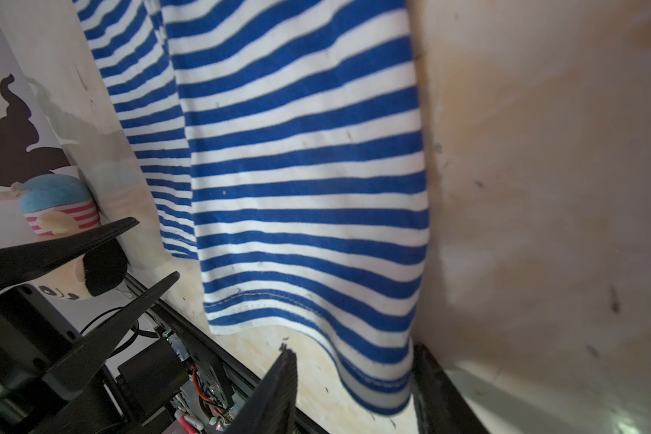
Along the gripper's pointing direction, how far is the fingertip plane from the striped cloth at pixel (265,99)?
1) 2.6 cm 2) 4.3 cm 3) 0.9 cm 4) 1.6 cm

1

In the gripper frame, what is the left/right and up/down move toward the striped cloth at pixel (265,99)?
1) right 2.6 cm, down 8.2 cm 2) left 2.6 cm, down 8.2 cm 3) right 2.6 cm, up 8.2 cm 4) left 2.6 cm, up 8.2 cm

4

